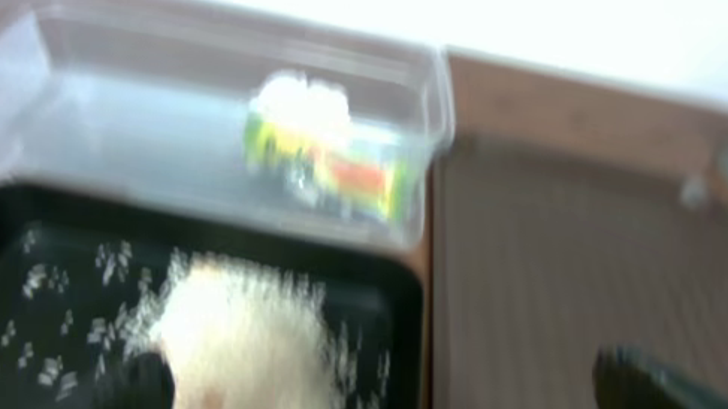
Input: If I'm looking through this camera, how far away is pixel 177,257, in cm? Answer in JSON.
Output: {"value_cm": 32.4}
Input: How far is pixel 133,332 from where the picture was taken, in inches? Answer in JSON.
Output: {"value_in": 11.3}
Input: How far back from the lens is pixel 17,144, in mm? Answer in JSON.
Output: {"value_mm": 341}
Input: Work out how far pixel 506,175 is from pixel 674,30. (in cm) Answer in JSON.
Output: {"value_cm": 32.4}
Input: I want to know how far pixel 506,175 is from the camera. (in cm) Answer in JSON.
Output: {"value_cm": 44.9}
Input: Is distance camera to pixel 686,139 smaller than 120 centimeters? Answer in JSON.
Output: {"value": true}
